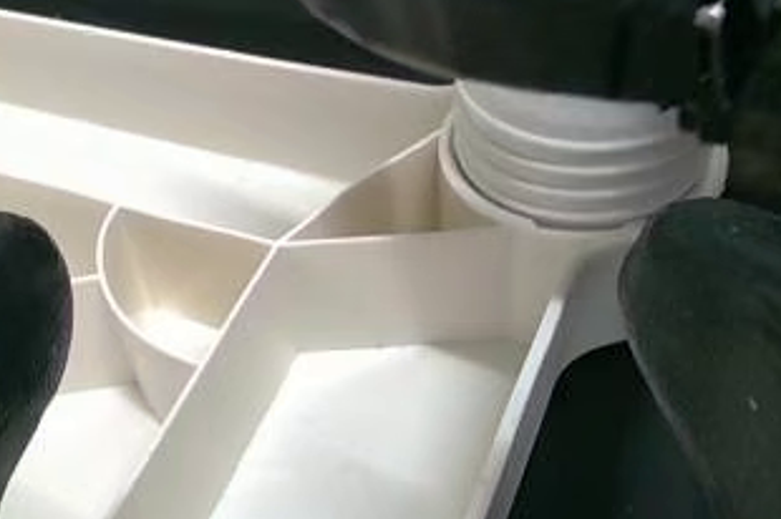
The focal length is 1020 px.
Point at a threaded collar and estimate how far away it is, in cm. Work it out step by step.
Location: (568, 154)
Endpoints: (444, 145), (701, 178)
Size in pixels = √((701 − 444)² + (178 − 145)²) = 259 px
True size ≈ 4.4 cm
Depth = focal length × true size ÷ size in pixels = 1020 × 4.4 ÷ 259 = 17.3 cm
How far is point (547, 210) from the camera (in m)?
0.173
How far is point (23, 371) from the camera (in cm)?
8.6
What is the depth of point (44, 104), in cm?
26.9
